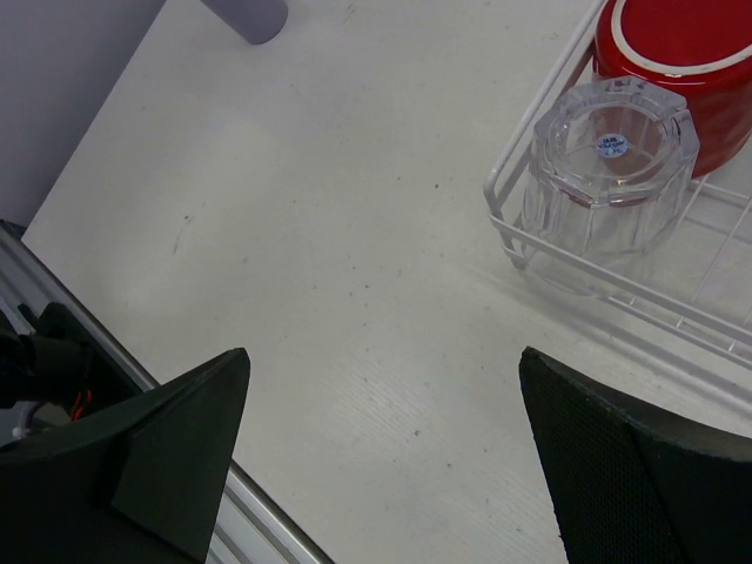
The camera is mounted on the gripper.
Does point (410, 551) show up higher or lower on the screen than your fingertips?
Lower.
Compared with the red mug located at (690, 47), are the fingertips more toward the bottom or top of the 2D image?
Bottom.
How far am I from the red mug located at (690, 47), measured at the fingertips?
Roughly 19.3 centimetres.
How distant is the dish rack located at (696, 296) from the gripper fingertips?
Roughly 24.3 centimetres.
